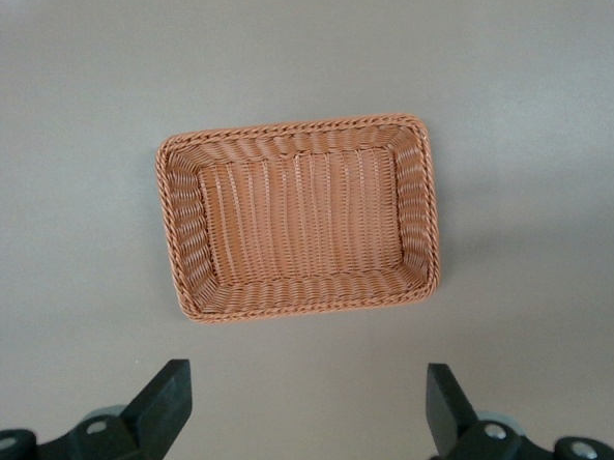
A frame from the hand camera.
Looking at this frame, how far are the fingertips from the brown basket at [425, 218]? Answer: ~15.6 inches
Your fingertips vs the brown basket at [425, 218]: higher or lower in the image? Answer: lower
